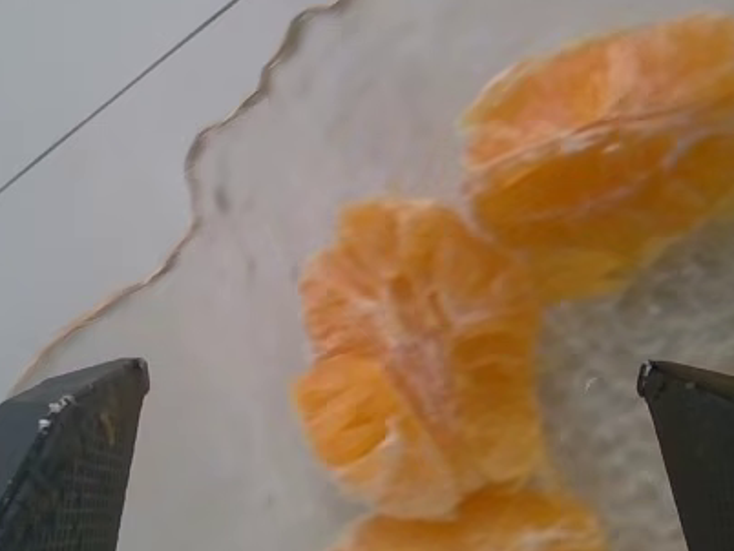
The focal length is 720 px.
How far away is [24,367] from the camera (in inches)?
7.95

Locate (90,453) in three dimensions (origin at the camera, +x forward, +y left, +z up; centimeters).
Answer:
(7.6, 3.0, -1.9)

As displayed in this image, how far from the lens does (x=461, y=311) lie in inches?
5.57

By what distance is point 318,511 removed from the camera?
0.530ft

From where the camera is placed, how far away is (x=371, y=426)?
0.448 feet

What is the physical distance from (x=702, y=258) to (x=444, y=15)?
3.47 inches

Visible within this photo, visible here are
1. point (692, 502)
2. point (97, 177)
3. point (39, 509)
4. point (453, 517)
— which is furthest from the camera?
point (97, 177)

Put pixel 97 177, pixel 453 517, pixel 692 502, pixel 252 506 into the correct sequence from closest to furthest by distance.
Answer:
pixel 692 502 → pixel 453 517 → pixel 252 506 → pixel 97 177

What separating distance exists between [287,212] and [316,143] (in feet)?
0.07

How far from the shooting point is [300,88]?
0.20 meters

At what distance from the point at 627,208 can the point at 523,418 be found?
4.5 centimetres

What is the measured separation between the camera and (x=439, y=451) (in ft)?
0.44

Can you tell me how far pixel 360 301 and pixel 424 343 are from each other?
1.5cm

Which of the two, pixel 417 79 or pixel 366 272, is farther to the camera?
pixel 417 79

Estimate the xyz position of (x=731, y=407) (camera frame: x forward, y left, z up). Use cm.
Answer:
(8.1, -4.0, -1.5)

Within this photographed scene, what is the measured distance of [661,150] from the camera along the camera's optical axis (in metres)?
0.14

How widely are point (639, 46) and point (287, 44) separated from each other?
0.10 m

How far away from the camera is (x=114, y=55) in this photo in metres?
0.22

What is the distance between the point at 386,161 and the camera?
0.599ft

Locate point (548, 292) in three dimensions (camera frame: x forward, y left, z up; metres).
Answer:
(0.151, -0.037, -0.004)

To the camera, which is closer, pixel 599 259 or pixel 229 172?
pixel 599 259

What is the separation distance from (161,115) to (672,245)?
0.462ft

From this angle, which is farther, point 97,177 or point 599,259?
point 97,177
